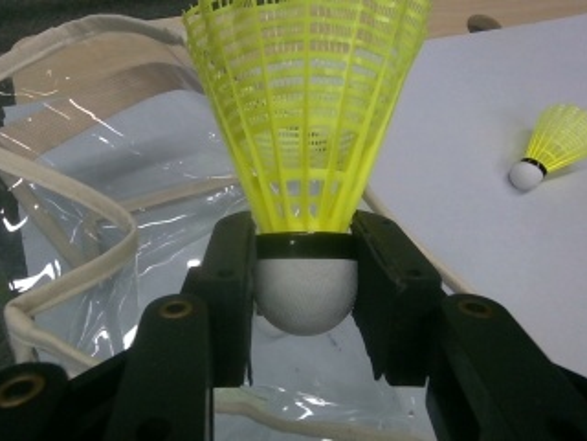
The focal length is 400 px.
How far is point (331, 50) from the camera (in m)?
0.07
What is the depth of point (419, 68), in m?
0.43
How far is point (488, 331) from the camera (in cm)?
6.5
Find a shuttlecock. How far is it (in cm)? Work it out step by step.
Position in the image: (571, 133)
Edge pixels: (539, 121), (564, 166)
Apparent span = sqrt((564 - 539)^2 + (166 - 121)^2) = 51 px
Physical span ≈ 5.0 cm
Depth = focal length * physical span / apparent span = 400 * 5.0 / 51 = 39.2 cm
